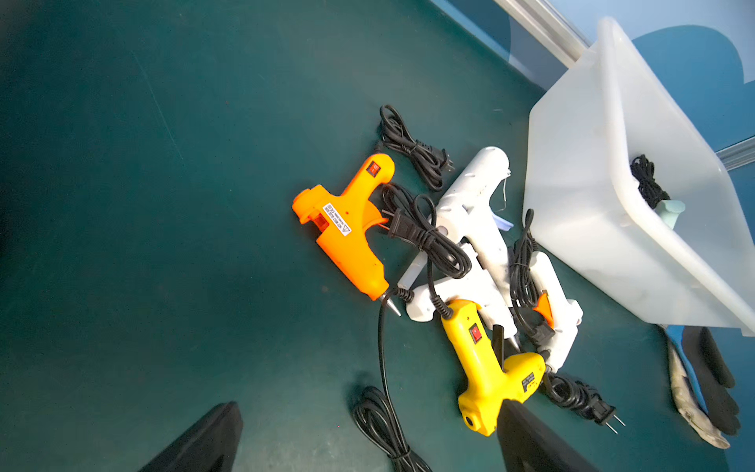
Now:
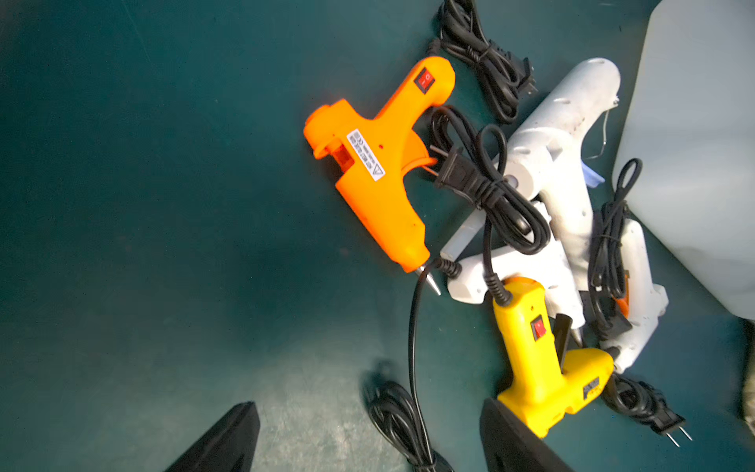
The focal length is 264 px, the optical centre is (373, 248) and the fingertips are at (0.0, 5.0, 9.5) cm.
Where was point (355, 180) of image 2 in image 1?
[330, 236]
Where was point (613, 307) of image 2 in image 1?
[542, 320]
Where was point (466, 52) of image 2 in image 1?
[401, 148]
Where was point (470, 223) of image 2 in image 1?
[417, 262]
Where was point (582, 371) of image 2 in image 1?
[519, 369]
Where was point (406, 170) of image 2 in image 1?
[366, 227]
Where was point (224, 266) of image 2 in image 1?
[235, 303]
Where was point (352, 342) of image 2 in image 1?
[335, 360]
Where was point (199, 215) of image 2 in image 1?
[217, 268]
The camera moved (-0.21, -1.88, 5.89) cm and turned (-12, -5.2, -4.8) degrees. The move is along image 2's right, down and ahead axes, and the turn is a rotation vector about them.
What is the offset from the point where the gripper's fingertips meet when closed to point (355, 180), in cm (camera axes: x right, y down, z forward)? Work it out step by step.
Same point in image 1: (330, 236)
Lens distortion: small
With the camera's turn undone = (330, 236) rotated by (12, 5.2, 4.8) degrees = (357, 177)
Shift in y = 177 − 180 = -3 px, too small to triangulate
Estimated depth ≈ 14.0 cm
Right of the camera ≈ -1.0 cm
Down from the camera ≈ -3.4 cm
From the fingertips = (right, down, depth) − fingertips = (-1.0, -3.4, 14.0) − (0.0, 5.0, 9.5) = (-1.0, -8.4, 4.5) cm
Between the fingers? no
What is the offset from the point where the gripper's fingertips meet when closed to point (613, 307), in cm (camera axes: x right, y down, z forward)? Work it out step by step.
Same point in image 1: (542, 320)
Lens distortion: small
With the camera's turn undone = (542, 320) rotated by (12, 5.2, 4.8) degrees = (565, 281)
Shift in x = 565 − 613 = -48 px
Pixels from centre = 565 − 373 = 192 px
Depth = (focal length × move right − pixels from centre × move ahead) ÷ shift = (264 × (-0.21) − 192 × 5.89) ÷ (-48) = (-55.44 − 1130.88) ÷ (-48) = -1186.32 ÷ (-48) = 24.7 cm
Right of the camera ≈ 22.5 cm
Down from the camera ≈ 5.1 cm
From the fingertips = (right, down, depth) − fingertips = (22.5, 5.1, 24.7) − (0.0, 5.0, 9.5) = (22.5, 0.1, 15.2) cm
Between the fingers? no
